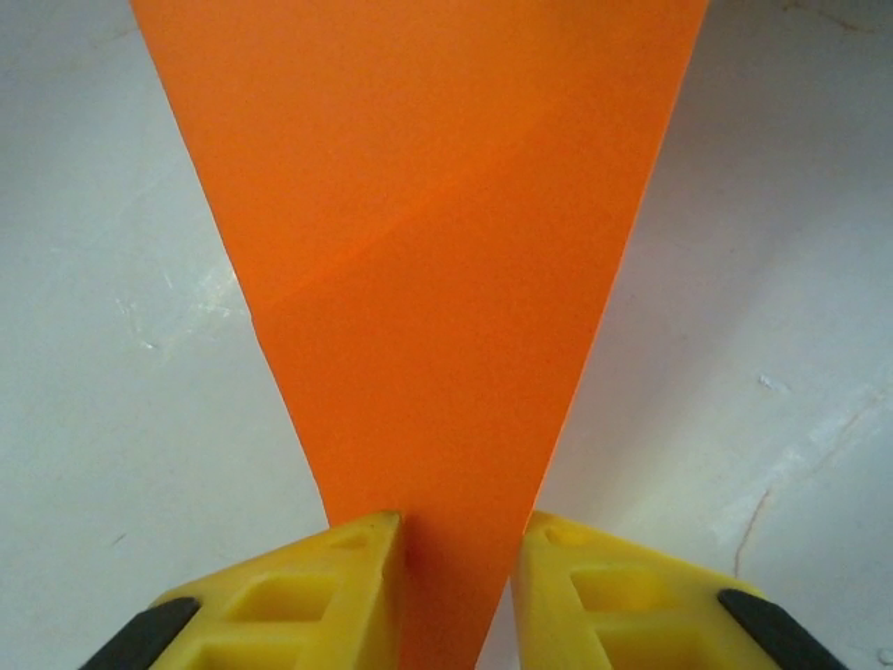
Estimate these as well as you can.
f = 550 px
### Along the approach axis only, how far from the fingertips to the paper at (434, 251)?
Looks like 31 millimeters.

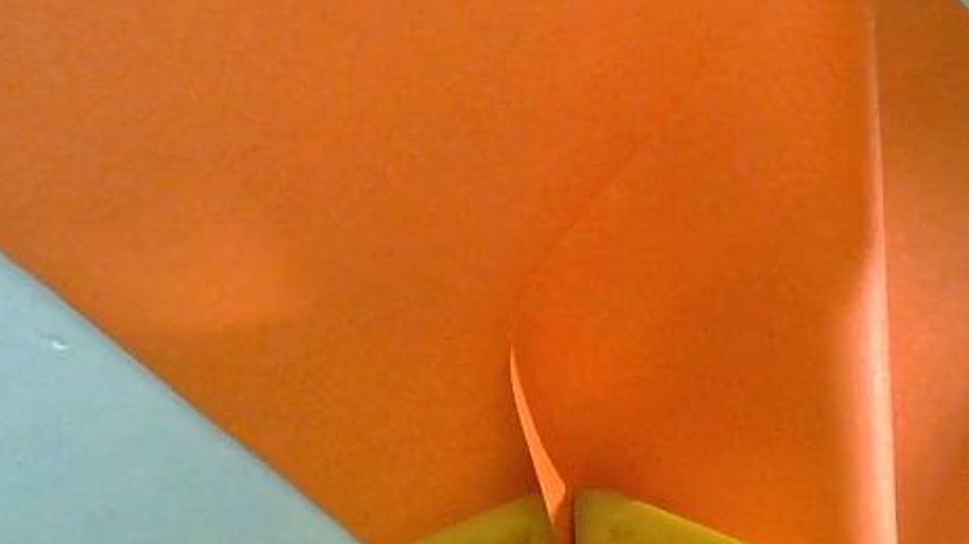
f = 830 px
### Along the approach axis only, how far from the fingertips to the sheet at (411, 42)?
Looks like 22 millimeters.

